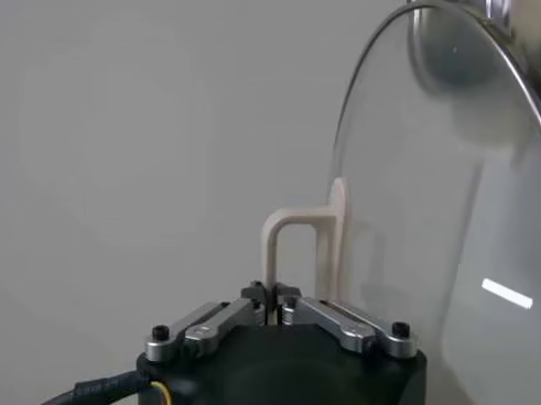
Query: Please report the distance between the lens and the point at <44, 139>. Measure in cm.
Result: 55.4
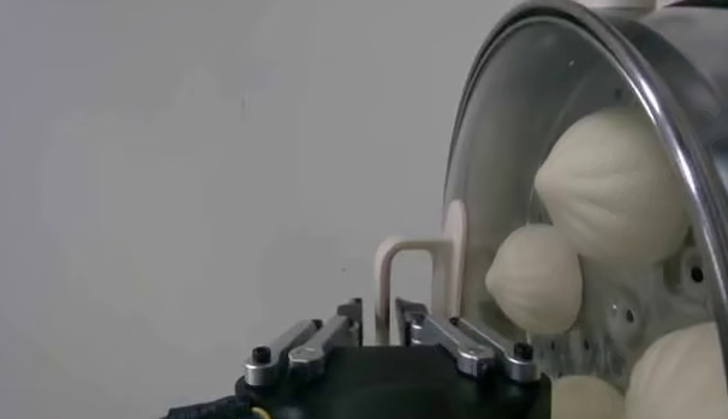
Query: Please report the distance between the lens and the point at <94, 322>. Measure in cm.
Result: 55.2
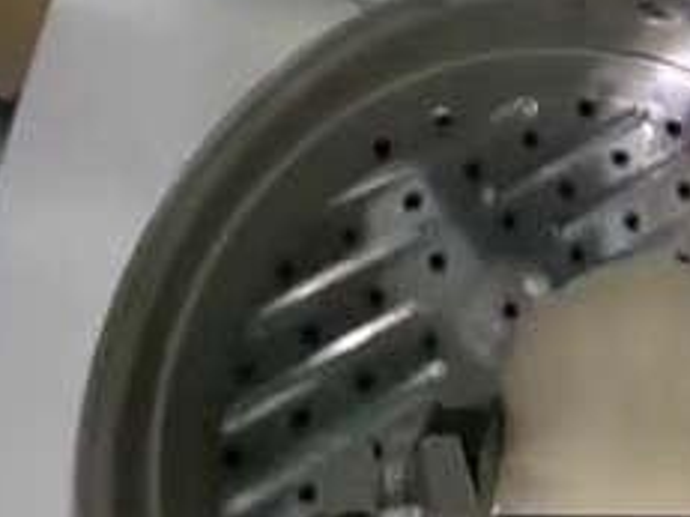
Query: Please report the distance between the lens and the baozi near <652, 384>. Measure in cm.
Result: 21.9
